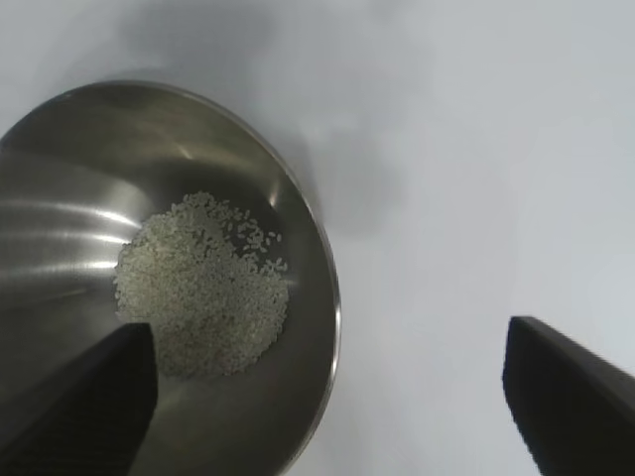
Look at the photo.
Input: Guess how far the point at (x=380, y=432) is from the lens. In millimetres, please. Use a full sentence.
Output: From where the picture was taken, the point at (x=380, y=432) is about 298 millimetres away.
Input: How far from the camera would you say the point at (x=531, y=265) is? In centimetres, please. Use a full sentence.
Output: The camera is separated from the point at (x=531, y=265) by 28.6 centimetres.
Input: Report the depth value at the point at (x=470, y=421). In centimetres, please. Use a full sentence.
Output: In this image, the depth of the point at (x=470, y=421) is roughly 28.9 centimetres.
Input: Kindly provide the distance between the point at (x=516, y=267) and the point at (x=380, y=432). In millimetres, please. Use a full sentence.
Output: The segment joining the point at (x=516, y=267) and the point at (x=380, y=432) has a length of 123 millimetres.
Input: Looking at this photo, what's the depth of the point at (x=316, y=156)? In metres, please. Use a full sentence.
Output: In this image, the depth of the point at (x=316, y=156) is roughly 0.309 metres.
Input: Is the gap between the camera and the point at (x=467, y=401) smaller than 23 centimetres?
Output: no
